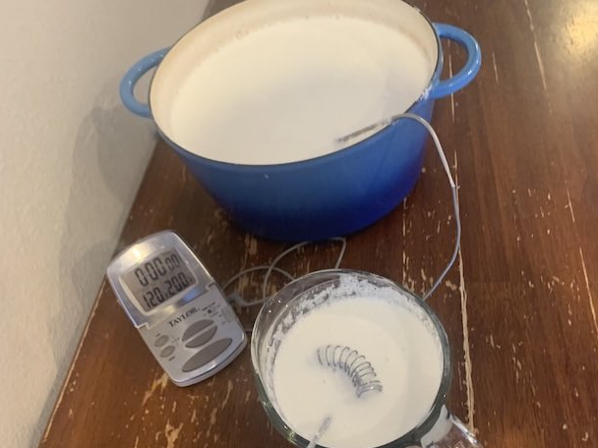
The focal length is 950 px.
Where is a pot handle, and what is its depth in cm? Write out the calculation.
Position in the image: (467, 68)
Edges: (452, 92), (462, 29)
Size in pixels = √((462 − 452)² + (92 − 29)²) = 64 px
Physical size ≈ 4.7 cm
Distance = focal length × physical size ÷ size in pixels = 950 × 4.7 ÷ 64 = 69.8 cm
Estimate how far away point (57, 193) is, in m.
0.712
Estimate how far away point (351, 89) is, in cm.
77.8
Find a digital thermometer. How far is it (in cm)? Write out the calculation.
Position in the image: (176, 307)
Edges: (135, 244), (219, 369)
Size in pixels = √((219 − 135)² + (369 − 244)²) = 151 px
Physical size ≈ 11.0 cm
Distance = focal length × physical size ÷ size in pixels = 950 × 11.0 ÷ 151 = 69.2 cm
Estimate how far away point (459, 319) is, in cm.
70.5
